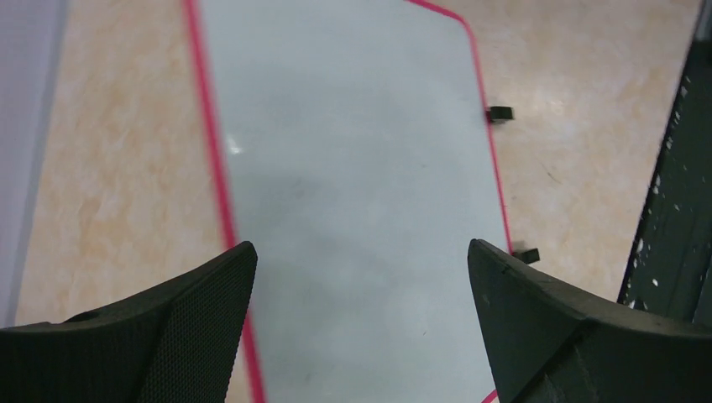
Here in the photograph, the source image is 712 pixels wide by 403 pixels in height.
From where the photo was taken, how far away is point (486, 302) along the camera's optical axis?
12.5 centimetres

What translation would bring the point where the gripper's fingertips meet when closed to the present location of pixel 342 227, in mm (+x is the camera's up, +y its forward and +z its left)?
(3, 85, 13)

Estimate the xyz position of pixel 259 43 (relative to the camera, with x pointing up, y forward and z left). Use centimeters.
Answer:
(9.1, 20.7, 5.9)

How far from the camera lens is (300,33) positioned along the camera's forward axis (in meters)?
0.228

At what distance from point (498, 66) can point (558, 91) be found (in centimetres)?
6.7

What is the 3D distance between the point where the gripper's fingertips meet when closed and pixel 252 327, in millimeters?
82

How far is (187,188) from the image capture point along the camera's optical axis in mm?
438

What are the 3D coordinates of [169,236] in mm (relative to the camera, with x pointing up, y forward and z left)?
(-43, 443, 237)

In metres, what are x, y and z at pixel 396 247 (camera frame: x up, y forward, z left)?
(-0.033, 0.261, -0.025)

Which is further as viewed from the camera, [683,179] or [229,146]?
[683,179]

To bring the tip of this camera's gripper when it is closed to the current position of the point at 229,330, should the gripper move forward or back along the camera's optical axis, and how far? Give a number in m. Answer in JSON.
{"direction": "back", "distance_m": 0.030}

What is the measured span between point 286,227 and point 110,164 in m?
0.371

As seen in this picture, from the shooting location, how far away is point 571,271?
1.239ft

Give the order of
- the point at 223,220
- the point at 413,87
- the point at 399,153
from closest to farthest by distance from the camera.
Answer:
1. the point at 223,220
2. the point at 399,153
3. the point at 413,87

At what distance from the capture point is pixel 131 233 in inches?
17.76

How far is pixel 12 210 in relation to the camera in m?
0.465

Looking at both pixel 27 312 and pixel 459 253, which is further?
pixel 27 312

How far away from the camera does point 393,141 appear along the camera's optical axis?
0.902ft

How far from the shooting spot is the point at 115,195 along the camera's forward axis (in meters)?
0.453

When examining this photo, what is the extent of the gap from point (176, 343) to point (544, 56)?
0.416 metres

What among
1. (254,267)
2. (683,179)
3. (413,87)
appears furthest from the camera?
(683,179)

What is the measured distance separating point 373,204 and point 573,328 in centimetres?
18.4

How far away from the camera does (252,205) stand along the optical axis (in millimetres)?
198

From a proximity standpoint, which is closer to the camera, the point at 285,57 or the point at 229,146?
the point at 229,146

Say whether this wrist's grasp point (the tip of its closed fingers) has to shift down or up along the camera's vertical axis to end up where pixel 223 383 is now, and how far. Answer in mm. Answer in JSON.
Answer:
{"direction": "down", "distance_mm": 39}

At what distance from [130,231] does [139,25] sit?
0.255m

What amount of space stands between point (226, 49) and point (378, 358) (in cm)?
20.6
